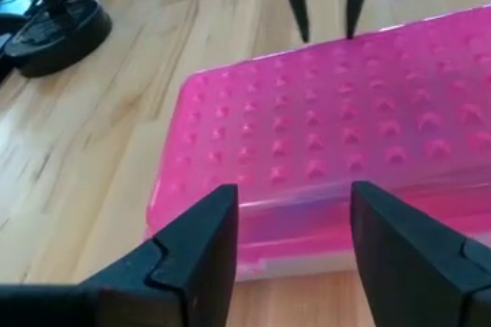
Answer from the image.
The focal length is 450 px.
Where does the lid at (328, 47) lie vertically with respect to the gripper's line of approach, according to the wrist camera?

Up 1.2 cm

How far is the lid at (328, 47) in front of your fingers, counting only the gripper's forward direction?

Approximately 16.3 cm

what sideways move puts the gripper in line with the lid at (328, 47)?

Right 3.2 cm

